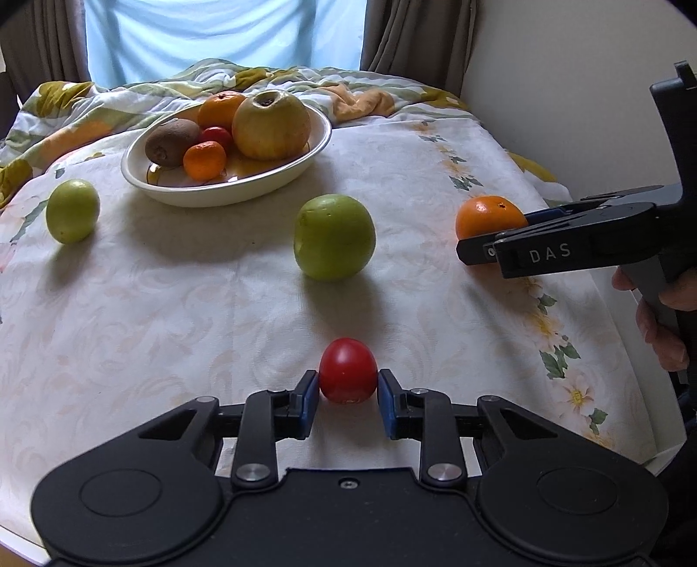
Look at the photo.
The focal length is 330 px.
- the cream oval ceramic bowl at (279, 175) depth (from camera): 22 centimeters
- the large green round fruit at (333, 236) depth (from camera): 18 centimeters
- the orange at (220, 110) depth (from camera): 26 centimeters
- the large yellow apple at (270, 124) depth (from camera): 23 centimeters
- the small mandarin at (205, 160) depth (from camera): 23 centimeters
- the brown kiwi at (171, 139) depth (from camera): 23 centimeters
